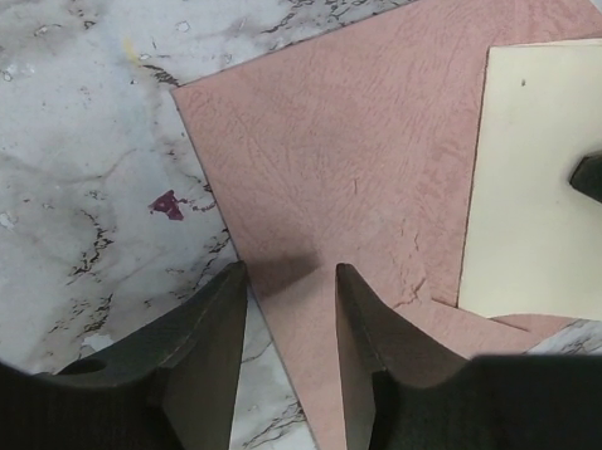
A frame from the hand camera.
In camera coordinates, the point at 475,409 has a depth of 4 cm.
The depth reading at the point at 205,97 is 13 cm.
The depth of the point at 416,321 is 19 cm.
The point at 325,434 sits 20 cm from the camera.
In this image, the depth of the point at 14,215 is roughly 12 cm.
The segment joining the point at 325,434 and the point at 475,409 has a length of 18 cm.
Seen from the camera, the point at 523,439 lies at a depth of 3 cm.
